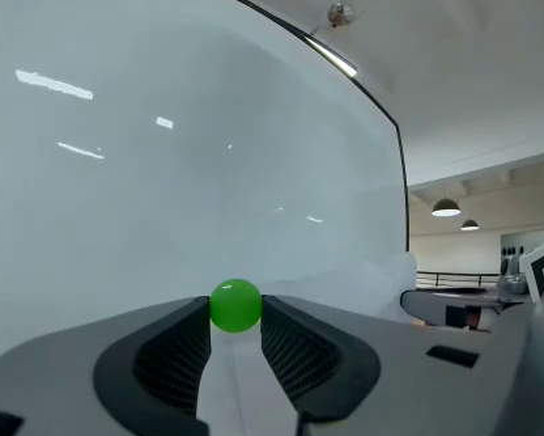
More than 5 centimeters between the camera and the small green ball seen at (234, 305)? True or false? True
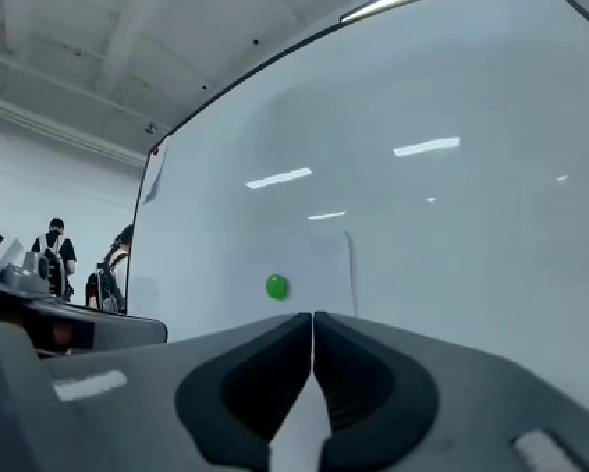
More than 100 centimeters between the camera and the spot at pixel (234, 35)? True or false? True
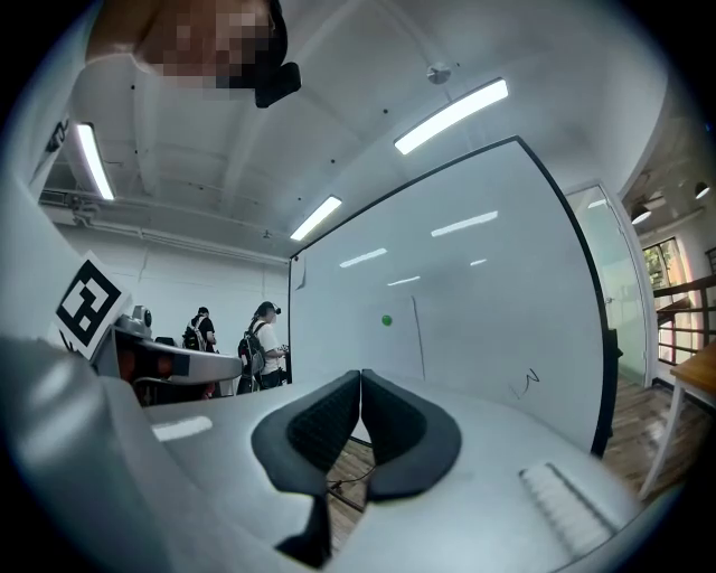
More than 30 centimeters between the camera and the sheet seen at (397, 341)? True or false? True
